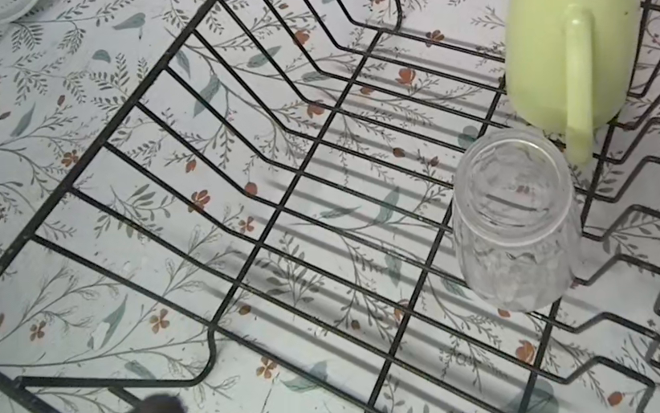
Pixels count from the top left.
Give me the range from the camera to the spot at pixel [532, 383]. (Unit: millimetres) 303
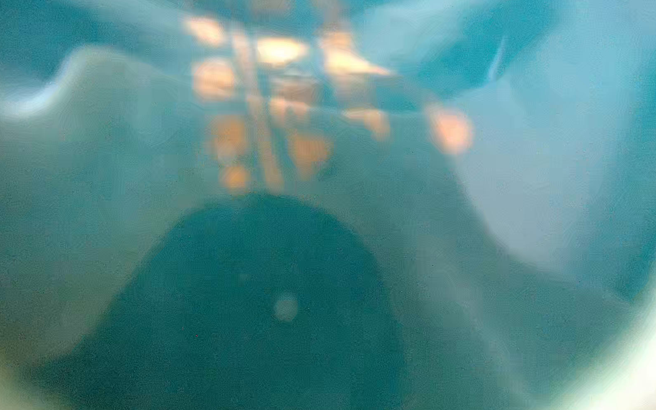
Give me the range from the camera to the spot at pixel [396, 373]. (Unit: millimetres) 77
